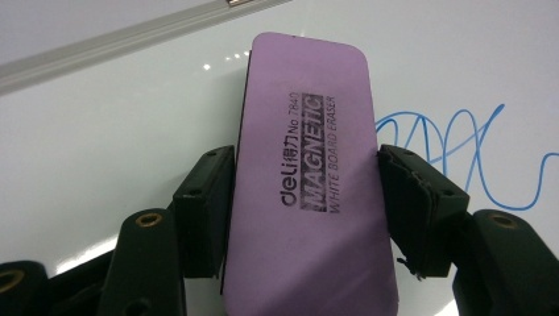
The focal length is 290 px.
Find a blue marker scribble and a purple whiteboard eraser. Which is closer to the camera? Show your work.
Blue marker scribble: at (423, 123), depth ≈ 15.0 cm
Purple whiteboard eraser: at (309, 266), depth ≈ 7.7 cm
Comparison: 7.7 < 15.0
Answer: purple whiteboard eraser
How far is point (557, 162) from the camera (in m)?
0.147
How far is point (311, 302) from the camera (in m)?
0.074
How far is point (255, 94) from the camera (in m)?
0.097
